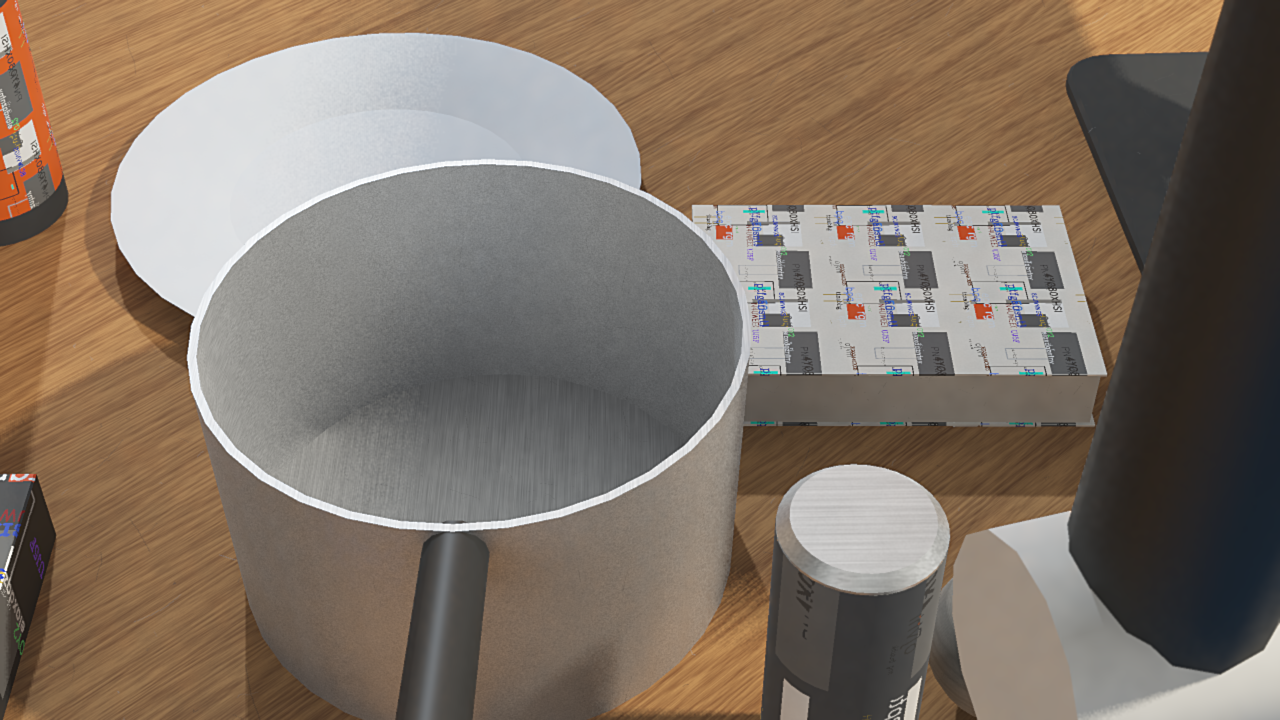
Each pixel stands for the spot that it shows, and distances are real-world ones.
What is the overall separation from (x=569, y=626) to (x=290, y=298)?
0.615 feet

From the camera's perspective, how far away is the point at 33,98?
82.9 cm

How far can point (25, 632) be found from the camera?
0.674 metres

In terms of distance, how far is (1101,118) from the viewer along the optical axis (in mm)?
916

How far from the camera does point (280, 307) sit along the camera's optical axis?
0.698 meters

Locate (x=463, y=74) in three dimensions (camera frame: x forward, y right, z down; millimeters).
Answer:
(943, -94, -151)

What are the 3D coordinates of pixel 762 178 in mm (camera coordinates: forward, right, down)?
(894, 62, -91)

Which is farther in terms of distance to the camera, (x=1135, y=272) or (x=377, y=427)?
(x=1135, y=272)

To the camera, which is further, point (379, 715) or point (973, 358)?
point (973, 358)

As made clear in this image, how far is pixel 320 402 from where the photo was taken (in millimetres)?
744

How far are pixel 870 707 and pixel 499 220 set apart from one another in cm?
26.8

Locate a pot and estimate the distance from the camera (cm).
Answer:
[477,413], 76.2 cm

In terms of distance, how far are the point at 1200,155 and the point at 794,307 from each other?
460mm

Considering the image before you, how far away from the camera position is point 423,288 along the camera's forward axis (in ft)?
2.437

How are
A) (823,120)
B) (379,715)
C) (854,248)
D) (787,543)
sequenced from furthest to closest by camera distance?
(823,120), (854,248), (379,715), (787,543)

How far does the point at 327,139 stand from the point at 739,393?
1.234 ft

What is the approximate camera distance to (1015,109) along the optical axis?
94.0 centimetres

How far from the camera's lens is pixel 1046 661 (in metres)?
0.396
